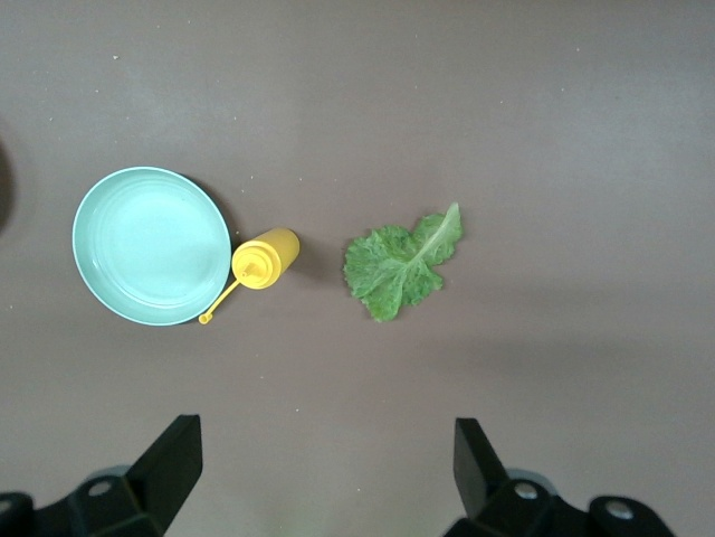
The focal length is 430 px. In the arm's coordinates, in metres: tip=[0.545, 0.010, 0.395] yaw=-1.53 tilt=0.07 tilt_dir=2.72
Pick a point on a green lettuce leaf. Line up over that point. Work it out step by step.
Green lettuce leaf: pixel (402, 261)
Spot straight below the gripper: (357, 264)
Error right in the picture: about 0.055 m
Error up in the picture: about 0.005 m
Picture right, in the arm's axes = (cos(yaw), sin(yaw)) = (cos(-1.53), sin(-1.53)) = (0.041, -0.999)
Picture up, in the arm's axes = (-sin(yaw), cos(yaw)) = (0.999, 0.041)
Move = error right * picture right + error up * picture up = 0.055 * (0.041, -0.999) + 0.005 * (0.999, 0.041) = (0.007, -0.055) m
Goal = tip + move = (0.545, 0.010) + (0.007, -0.055) = (0.552, -0.045) m
Length of the move = sqrt(0.007^2 + (-0.055)^2) = 0.055 m
Lined up already (within 0.02 m)? 0.055 >= 0.02, so no
